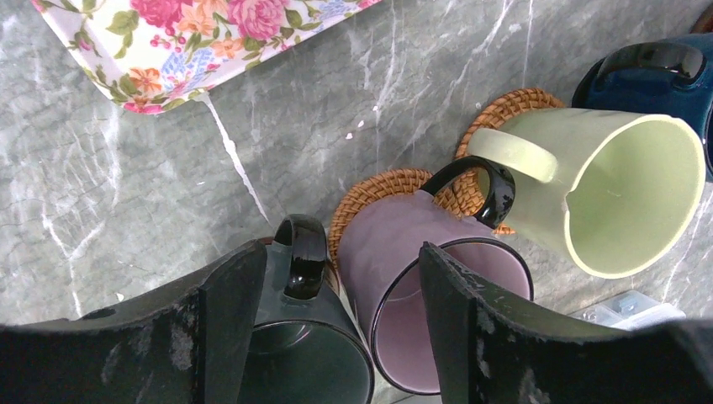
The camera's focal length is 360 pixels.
If the glossy mauve-grey ceramic mug @ (402,220) were pulled directly toward the navy blue mug @ (652,79), would it move to the left or right in the image?
right
From the camera's angle, does the glossy mauve-grey ceramic mug @ (402,220) head right if it's pushed at the navy blue mug @ (652,79)?
yes
